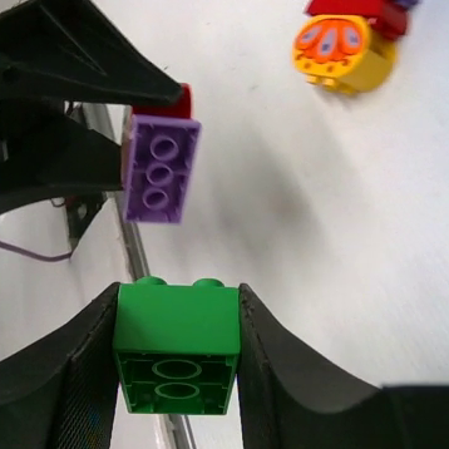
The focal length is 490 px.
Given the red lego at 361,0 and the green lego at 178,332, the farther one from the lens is the red lego.
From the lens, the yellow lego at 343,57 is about 12 inches away.
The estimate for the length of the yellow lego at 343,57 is 3 inches.
